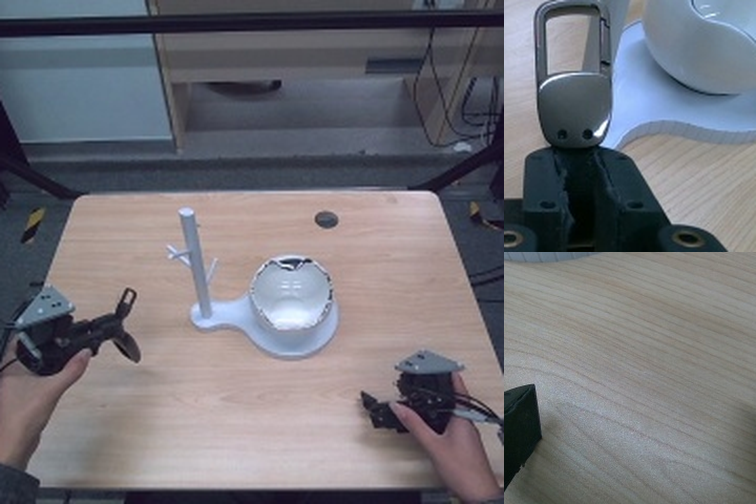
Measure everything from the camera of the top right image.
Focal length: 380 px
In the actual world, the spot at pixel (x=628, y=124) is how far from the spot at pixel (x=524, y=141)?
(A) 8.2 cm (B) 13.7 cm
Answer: (A) 8.2 cm
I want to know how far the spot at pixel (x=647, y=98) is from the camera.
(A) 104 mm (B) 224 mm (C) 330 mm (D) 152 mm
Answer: (C) 330 mm
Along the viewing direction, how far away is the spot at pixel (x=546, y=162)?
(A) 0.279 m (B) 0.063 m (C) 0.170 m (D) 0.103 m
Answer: (D) 0.103 m
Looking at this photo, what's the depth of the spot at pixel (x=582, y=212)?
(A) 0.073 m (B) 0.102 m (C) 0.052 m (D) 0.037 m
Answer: (B) 0.102 m
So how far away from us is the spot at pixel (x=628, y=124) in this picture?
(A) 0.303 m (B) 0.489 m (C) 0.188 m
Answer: (A) 0.303 m
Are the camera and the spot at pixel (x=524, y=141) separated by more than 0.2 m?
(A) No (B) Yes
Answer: (B) Yes
